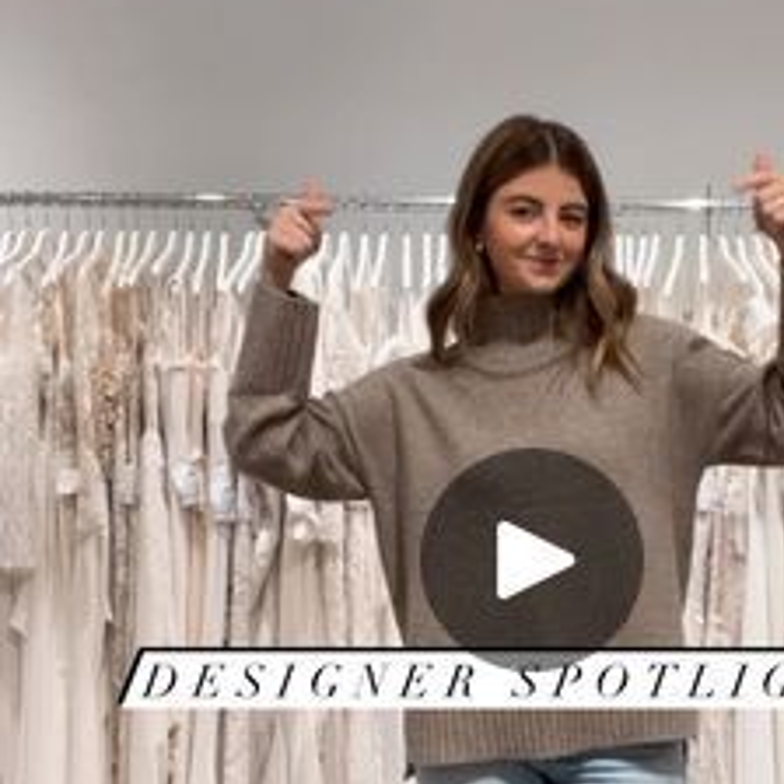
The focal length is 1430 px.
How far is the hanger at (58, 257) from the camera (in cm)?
224.0
